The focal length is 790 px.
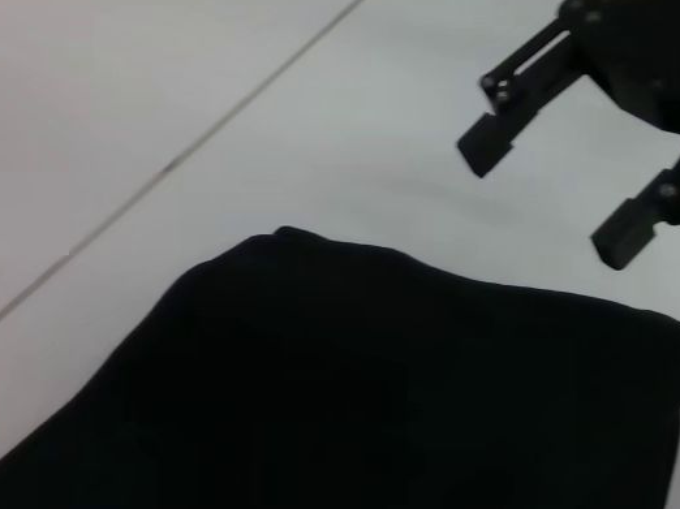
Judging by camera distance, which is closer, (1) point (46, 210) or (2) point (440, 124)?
(1) point (46, 210)

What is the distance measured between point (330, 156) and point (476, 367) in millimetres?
192

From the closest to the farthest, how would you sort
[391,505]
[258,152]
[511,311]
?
1. [391,505]
2. [511,311]
3. [258,152]

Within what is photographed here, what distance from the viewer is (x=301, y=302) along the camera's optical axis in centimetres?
39.1

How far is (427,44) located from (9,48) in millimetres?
316

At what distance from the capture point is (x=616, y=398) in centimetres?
34.9

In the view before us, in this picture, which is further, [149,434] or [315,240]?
[315,240]

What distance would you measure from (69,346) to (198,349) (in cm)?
6.0

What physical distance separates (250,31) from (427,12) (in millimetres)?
153

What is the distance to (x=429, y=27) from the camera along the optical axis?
2.119ft

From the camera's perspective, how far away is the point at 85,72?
22.08 inches

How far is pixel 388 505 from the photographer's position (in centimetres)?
31.1

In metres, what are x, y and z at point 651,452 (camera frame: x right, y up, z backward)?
(0.126, -0.080, -0.332)

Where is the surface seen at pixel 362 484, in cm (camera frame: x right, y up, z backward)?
(0.9, -9.1, -31.8)

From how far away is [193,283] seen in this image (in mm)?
401

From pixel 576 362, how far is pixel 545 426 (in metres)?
0.042

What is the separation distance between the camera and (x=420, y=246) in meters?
0.436

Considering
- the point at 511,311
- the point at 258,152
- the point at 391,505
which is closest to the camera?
the point at 391,505

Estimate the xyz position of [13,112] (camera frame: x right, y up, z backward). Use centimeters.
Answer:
(-21.4, 9.3, -51.4)

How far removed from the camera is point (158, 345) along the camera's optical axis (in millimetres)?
369

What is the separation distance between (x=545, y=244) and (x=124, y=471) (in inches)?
9.94

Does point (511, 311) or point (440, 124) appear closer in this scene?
point (511, 311)

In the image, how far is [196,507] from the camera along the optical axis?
30.9 centimetres
